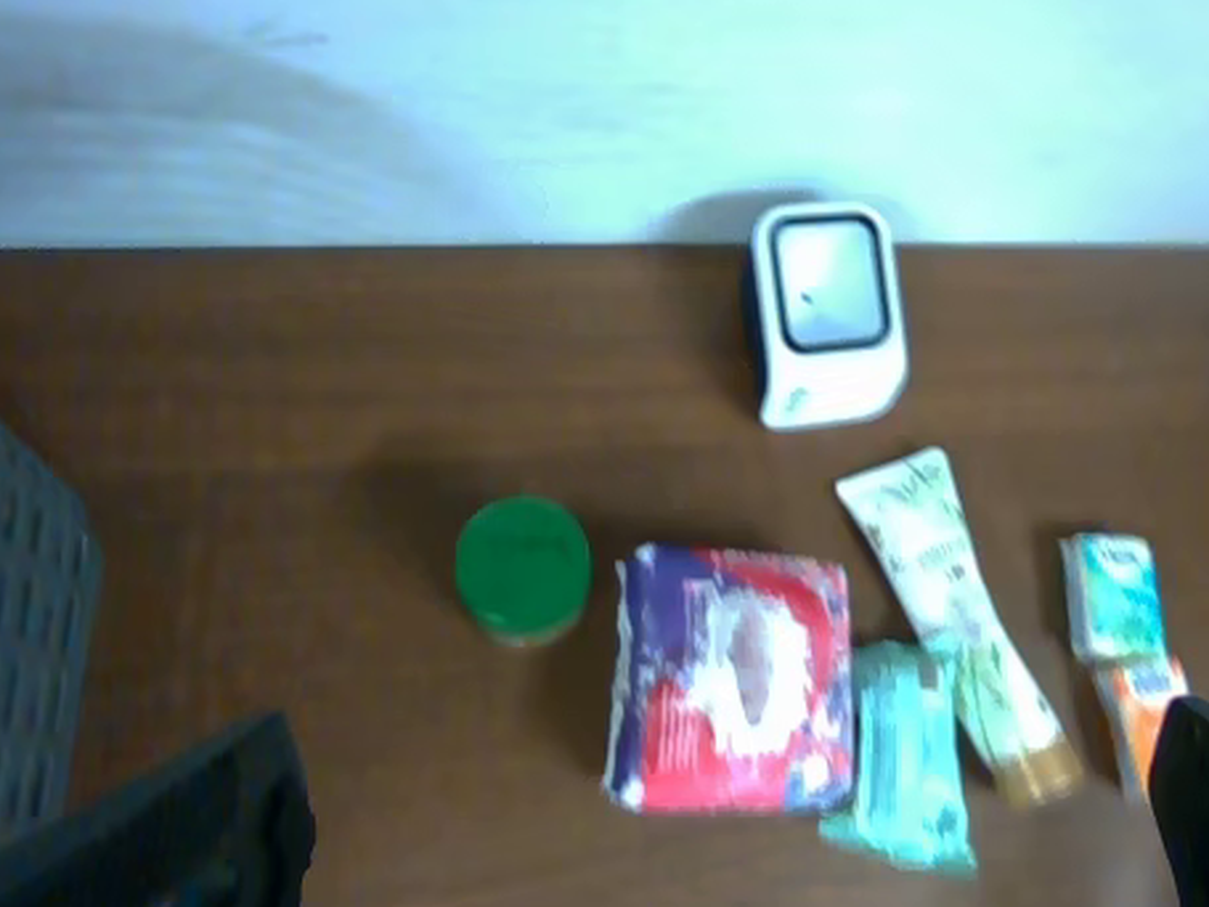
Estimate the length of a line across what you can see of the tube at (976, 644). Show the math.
True size ≈ 21.5 cm
Endpoints: (887, 465), (1053, 798)
Size in pixels = √((1053 − 887)² + (798 − 465)²) = 372 px
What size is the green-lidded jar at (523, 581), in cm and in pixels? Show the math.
True size ≈ 7.4 cm
Endpoints: (523, 497), (523, 645)
Size in pixels = 645 − 497 = 148 px
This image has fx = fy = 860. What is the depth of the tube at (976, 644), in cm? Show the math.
Depth = focal length × true size ÷ size in pixels = 860 × 21.5 ÷ 372 = 49.7 cm
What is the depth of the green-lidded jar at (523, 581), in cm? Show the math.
Depth = focal length × true size ÷ size in pixels = 860 × 7.4 ÷ 148 = 43.0 cm
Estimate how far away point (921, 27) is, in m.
0.45
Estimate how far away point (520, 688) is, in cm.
48.4
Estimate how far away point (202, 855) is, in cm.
7.8
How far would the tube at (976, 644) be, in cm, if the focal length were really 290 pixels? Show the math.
Depth = focal length × true size ÷ size in pixels = 290 × 21.5 ÷ 372 = 16.8 cm
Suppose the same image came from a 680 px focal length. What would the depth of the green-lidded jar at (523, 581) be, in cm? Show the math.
Depth = focal length × true size ÷ size in pixels = 680 × 7.4 ÷ 148 = 34.0 cm
